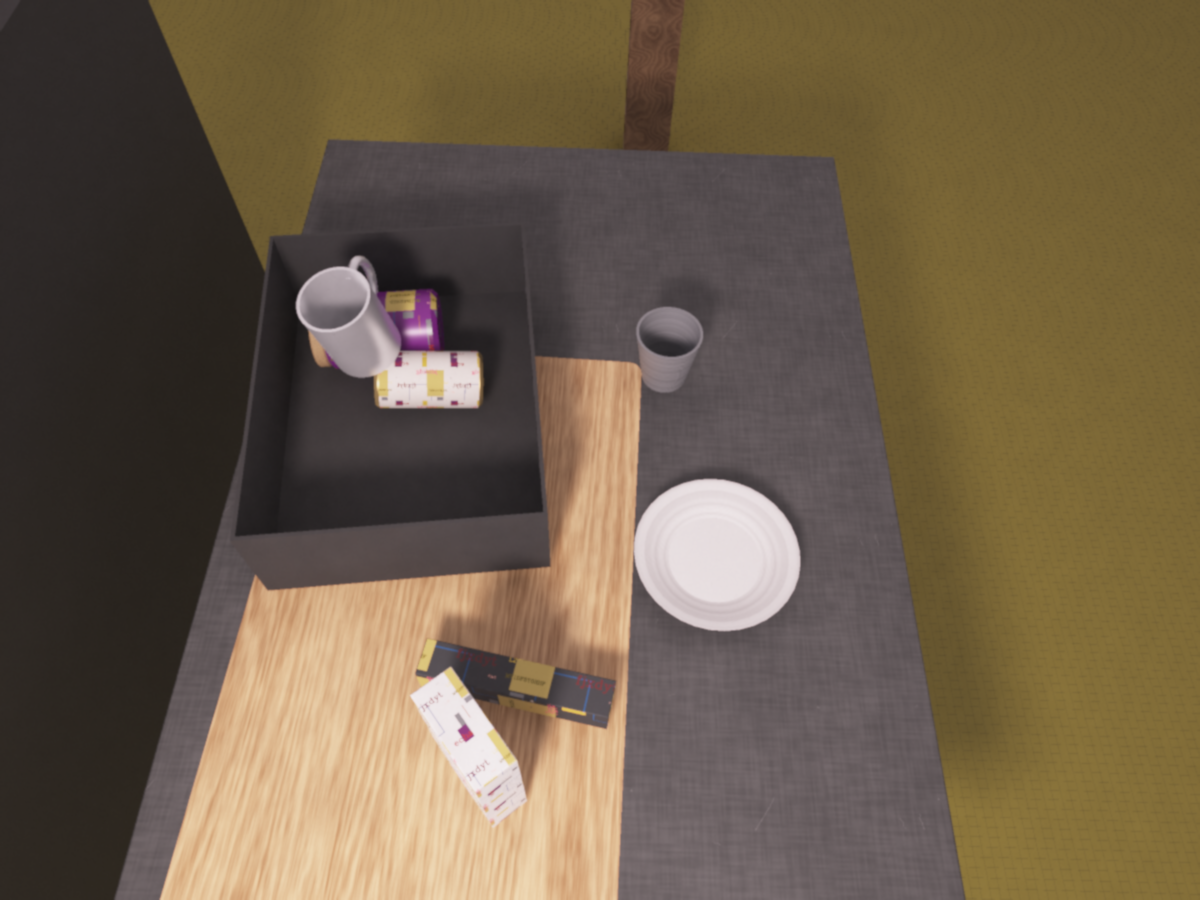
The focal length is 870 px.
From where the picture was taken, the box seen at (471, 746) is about 681 mm away.
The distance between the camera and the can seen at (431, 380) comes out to 991 mm.
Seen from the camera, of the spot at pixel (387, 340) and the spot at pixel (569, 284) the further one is the spot at pixel (569, 284).
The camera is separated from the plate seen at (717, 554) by 956 mm.
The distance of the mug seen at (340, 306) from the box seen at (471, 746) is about 522 mm.
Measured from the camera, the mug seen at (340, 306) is 971 mm away.
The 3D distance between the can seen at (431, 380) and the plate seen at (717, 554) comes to 375 mm.
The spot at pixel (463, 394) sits 1004 mm from the camera.
